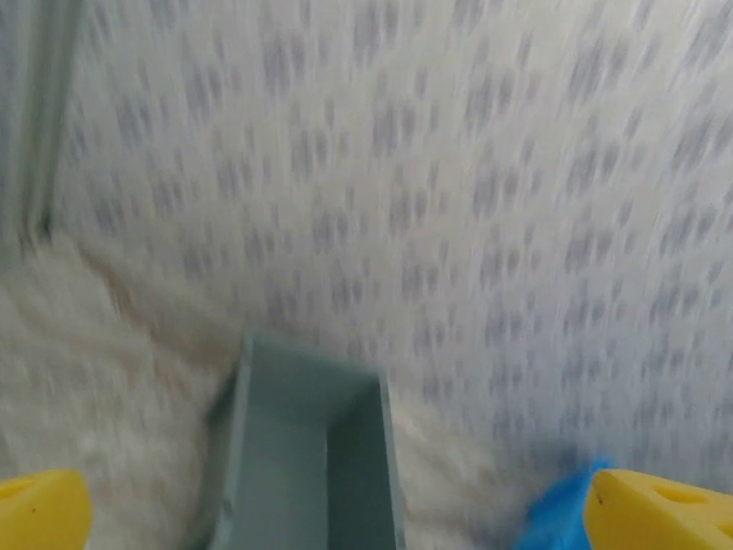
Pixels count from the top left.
To bring the tool in line with the grey bin at [297, 500], nudge it left.
The distance from the camera to the grey bin at [297, 500] comes out to 49.5 cm.
To aim directly at the grey bin at [297, 500], the end effector must shift, in its own camera frame, down.
